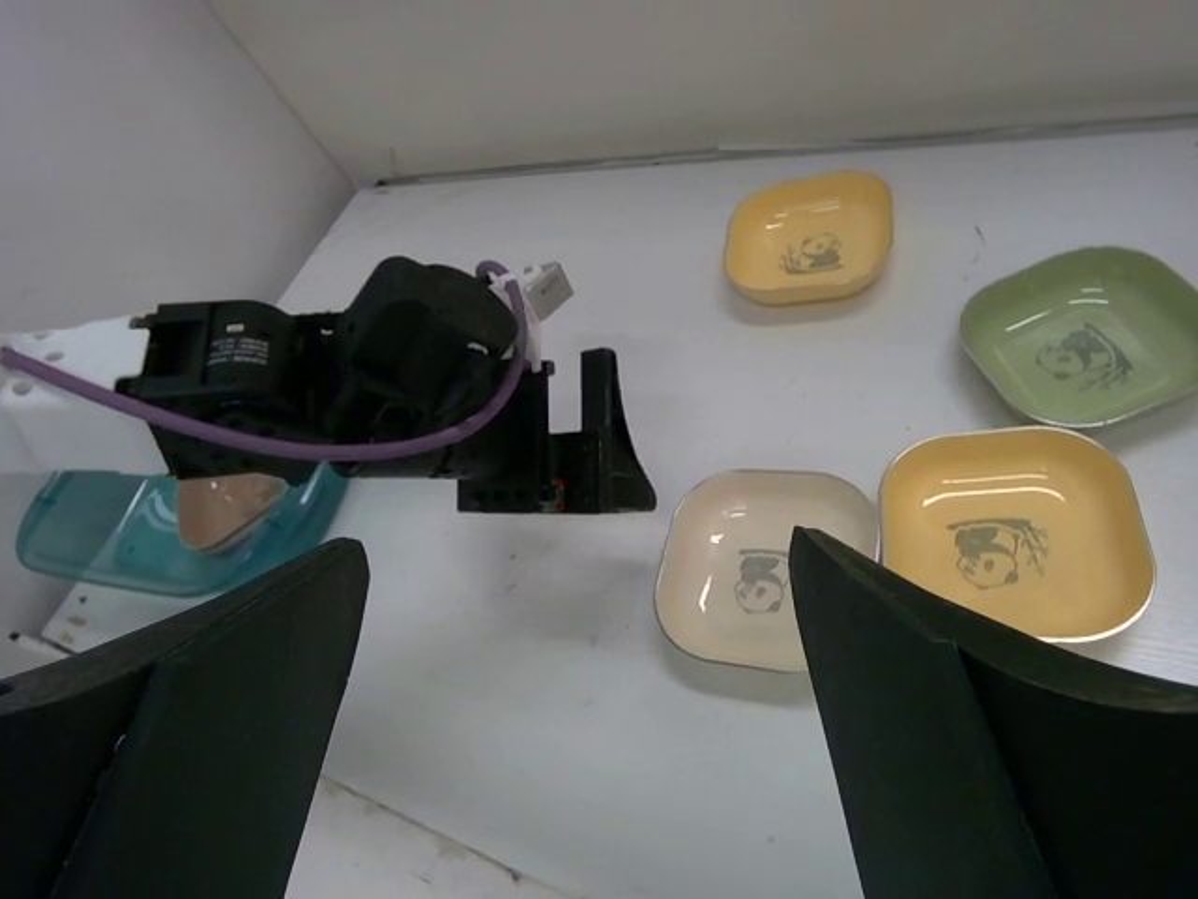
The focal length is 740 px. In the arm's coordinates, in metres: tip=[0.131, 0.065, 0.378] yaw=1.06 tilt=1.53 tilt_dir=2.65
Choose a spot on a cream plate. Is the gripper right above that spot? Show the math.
Cream plate: pixel (725, 609)
Going straight down, the gripper lands at: (824, 848)
Offset right in the image: about -0.039 m
Offset up in the image: about 0.152 m
Image right, in the arm's axes = (cos(yaw), sin(yaw)) = (cos(1.06), sin(1.06)) = (0.489, 0.872)
Image up, in the arm's axes = (-sin(yaw), cos(yaw)) = (-0.872, 0.489)
Move = offset right * image right + offset up * image up = -0.039 * (0.489, 0.872) + 0.152 * (-0.872, 0.489) = (-0.152, 0.040) m
New position = tip + move = (0.131, 0.065) + (-0.152, 0.040) = (-0.021, 0.105) m
Distance to move = sqrt((-0.152)^2 + 0.040^2) = 0.157 m
Lined up (within 0.02 m)? 0.157 >= 0.02, so no
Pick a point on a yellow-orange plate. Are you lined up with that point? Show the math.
Yellow-orange plate: pixel (1017, 523)
Going straight down, the gripper lands at: (824, 848)
Offset right in the image: about 0.156 m
Offset up in the image: about 0.177 m
Image right, in the arm's axes = (cos(yaw), sin(yaw)) = (cos(1.06), sin(1.06)) = (0.489, 0.872)
Image up, in the arm's axes = (-sin(yaw), cos(yaw)) = (-0.872, 0.489)
Move = offset right * image right + offset up * image up = 0.156 * (0.489, 0.872) + 0.177 * (-0.872, 0.489) = (-0.078, 0.223) m
New position = tip + move = (0.131, 0.065) + (-0.078, 0.223) = (0.053, 0.288) m
Distance to move = sqrt((-0.078)^2 + 0.223^2) = 0.236 m
Lined up (within 0.02 m)? 0.236 >= 0.02, so no
